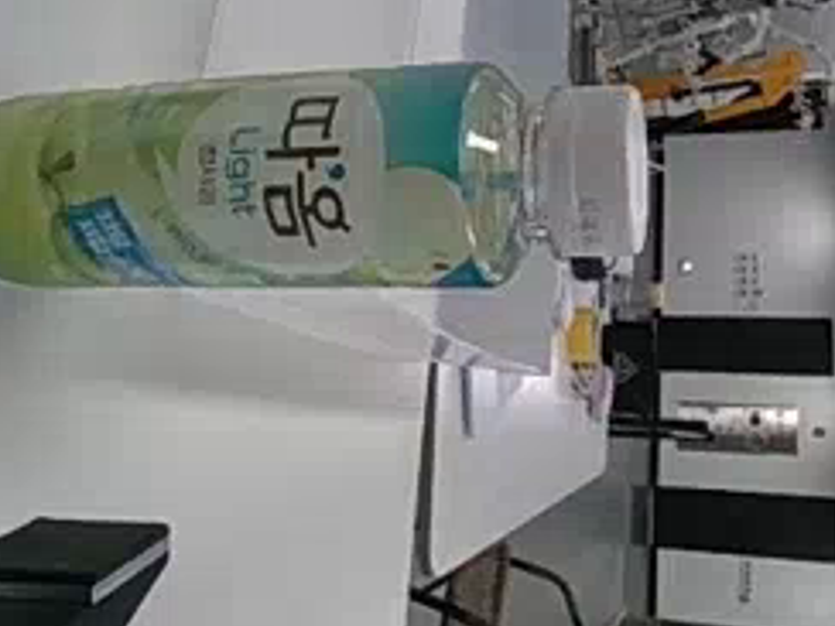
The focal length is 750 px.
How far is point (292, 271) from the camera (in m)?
0.178
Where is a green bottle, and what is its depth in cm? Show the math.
Location: (237, 183)
Edges: (294, 76), (294, 285)
Size in pixels = 285 - 76 = 209 px
Actual size ~ 5.0 cm
Depth = focal length * actual size / size in pixels = 750 * 5.0 / 209 = 17.9 cm
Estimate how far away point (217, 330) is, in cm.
30.1
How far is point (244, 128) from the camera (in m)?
0.169
